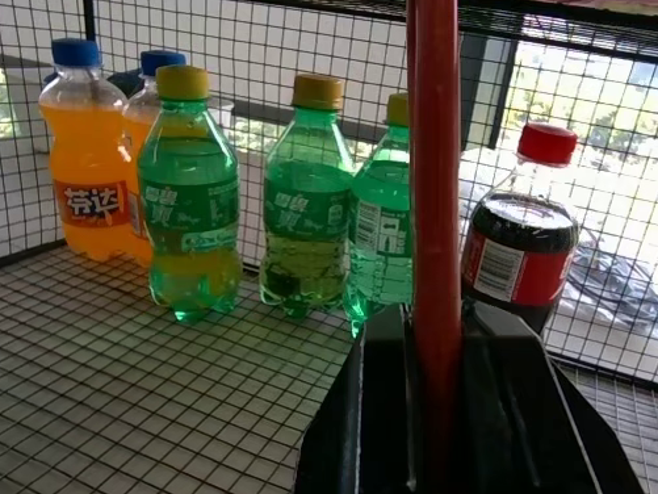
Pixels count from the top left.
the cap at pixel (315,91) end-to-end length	29 mm.
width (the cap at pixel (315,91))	19 mm.
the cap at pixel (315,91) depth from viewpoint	306 mm.
